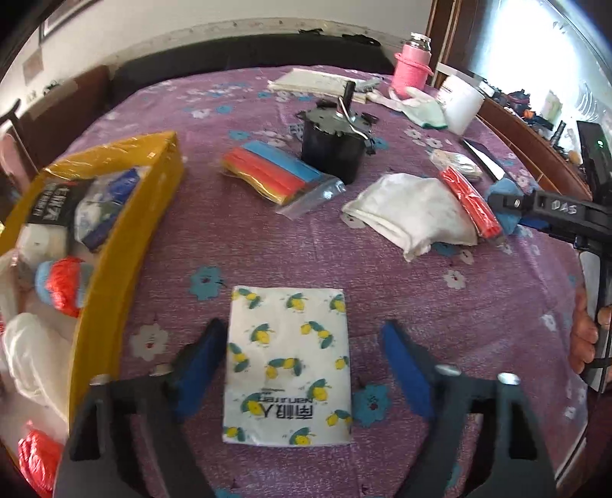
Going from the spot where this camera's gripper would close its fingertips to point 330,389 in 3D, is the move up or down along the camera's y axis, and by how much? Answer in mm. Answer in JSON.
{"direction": "down", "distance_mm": 20}

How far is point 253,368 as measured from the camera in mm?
89

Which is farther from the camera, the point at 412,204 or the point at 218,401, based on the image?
the point at 412,204

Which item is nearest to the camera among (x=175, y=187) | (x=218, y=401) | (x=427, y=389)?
(x=427, y=389)

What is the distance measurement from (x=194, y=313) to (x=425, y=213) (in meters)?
0.163

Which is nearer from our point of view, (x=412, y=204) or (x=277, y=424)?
(x=277, y=424)

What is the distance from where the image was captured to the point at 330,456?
0.277 ft

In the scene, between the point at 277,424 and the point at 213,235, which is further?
the point at 213,235

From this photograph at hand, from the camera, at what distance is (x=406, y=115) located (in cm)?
32.7

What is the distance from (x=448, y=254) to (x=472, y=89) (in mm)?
361

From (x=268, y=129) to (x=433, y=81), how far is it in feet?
4.981

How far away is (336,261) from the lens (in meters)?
0.151

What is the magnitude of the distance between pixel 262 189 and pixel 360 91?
0.396 m

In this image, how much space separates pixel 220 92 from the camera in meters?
0.353

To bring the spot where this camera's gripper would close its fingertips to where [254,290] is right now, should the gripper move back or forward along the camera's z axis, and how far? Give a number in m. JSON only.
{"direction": "back", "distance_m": 0.023}

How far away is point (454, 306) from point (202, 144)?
0.281m

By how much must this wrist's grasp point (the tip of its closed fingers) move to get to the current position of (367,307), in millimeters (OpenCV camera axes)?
(37, -6, 4)

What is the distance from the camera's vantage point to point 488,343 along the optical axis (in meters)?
0.123

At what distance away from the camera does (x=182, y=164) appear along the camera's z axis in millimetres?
185

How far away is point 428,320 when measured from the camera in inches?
5.19

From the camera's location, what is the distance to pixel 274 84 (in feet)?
1.230

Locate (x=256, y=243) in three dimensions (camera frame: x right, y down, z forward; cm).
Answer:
(-3.2, -1.0, 15.4)

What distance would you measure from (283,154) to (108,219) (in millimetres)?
151

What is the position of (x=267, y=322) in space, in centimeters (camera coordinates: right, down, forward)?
(-1.6, 2.8, 10.0)

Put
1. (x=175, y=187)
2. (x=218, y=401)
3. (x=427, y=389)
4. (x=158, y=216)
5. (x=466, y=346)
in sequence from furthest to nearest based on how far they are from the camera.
(x=175, y=187)
(x=158, y=216)
(x=466, y=346)
(x=218, y=401)
(x=427, y=389)

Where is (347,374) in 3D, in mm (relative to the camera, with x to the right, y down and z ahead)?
(18, 50, 92)

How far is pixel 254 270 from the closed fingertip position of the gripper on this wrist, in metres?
0.042
